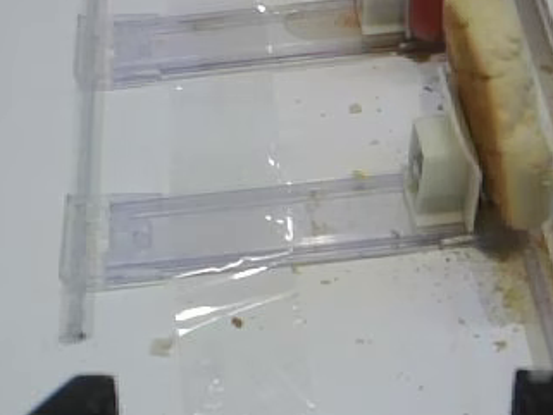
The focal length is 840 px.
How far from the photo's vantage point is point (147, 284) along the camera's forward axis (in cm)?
25.8

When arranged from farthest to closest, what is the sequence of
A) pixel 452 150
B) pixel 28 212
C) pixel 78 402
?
1. pixel 28 212
2. pixel 452 150
3. pixel 78 402

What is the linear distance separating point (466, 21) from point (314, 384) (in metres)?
0.11

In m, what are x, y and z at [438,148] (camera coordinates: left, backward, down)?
(-0.046, -0.236, -0.016)

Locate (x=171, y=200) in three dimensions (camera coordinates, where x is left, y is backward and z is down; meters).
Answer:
(0.034, -0.275, -0.002)

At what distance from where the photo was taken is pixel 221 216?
270 millimetres

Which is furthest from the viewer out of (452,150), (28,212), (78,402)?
(28,212)

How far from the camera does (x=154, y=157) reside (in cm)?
28.6

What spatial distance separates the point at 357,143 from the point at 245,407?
0.321 feet

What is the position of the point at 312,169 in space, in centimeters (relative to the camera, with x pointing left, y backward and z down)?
(-1.2, -27.7, -1.2)

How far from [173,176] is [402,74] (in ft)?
0.29

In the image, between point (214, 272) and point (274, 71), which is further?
point (274, 71)

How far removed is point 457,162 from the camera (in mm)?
235

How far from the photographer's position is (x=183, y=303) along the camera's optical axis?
25.3 cm

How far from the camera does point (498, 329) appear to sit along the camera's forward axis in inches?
9.38

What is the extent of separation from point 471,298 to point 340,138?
7.2 cm

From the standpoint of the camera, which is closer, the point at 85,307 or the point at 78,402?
the point at 78,402

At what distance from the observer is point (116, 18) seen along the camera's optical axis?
32.6 centimetres

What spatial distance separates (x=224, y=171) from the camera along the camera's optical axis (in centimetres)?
28.0

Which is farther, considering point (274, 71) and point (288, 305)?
point (274, 71)

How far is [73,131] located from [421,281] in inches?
5.16

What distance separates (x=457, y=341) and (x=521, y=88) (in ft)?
0.24

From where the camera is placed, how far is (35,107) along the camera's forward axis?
0.30m
